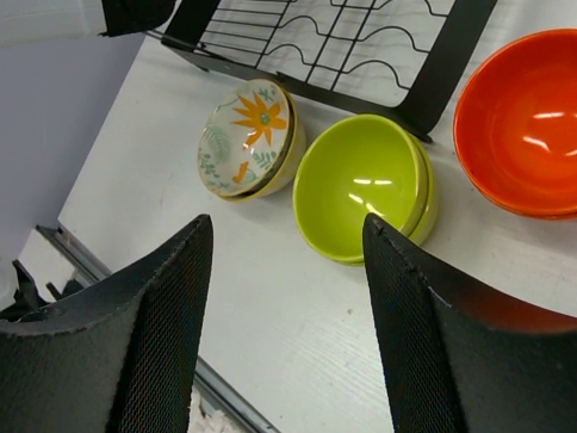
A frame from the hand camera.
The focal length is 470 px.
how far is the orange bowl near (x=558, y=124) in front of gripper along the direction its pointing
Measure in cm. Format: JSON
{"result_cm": 12.6}
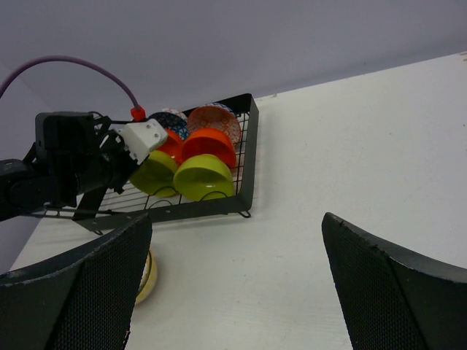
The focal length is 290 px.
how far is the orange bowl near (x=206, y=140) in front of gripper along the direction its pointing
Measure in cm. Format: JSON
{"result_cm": 31.3}
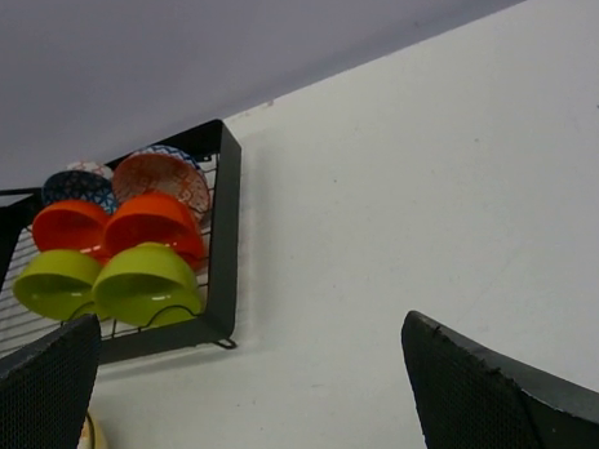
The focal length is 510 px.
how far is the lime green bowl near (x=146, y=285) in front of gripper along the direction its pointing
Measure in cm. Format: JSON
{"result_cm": 23.9}
